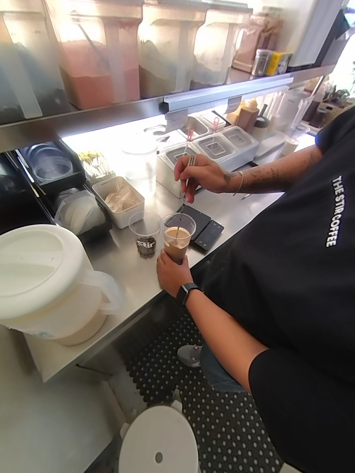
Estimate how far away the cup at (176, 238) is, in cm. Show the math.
Edges: (178, 212), (179, 265)
True span ≈ 15.5 cm
Apparent span = sqrt((179 - 178)^2 + (265 - 212)^2) = 53 px
Focal length ≈ 190 px
Depth = focal length * true span / apparent span = 190 * 15.5 / 53 = 55.6 cm
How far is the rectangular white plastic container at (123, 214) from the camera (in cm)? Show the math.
Edges: (98, 182), (128, 226)
True span ≈ 19.3 cm
Apparent span = sqrt((128 - 98)^2 + (226 - 182)^2) = 53 px
Depth = focal length * true span / apparent span = 190 * 19.3 / 53 = 69.2 cm
